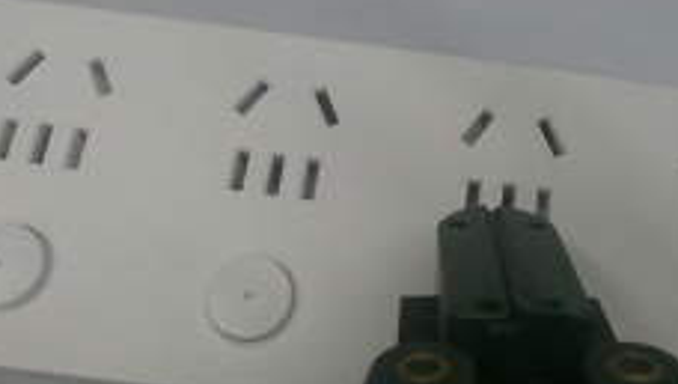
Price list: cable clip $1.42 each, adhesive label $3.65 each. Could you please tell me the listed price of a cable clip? The cable clip is listed at $1.42 each.
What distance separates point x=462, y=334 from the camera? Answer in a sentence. The scene depth at point x=462, y=334 is 7.3 cm.
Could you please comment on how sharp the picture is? Somewhat blurry and low-resolution
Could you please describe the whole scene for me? A pale power strip with repeated groups of slots and round, button-like discs lies across the view on a plain greyish surface. A dark gripper reaches in from the bottom right, covering part of the strip near the rightmost group of slots.
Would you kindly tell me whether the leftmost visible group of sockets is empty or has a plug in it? Empty, with no plug
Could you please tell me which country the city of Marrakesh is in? Marrakesh is in Morocco.
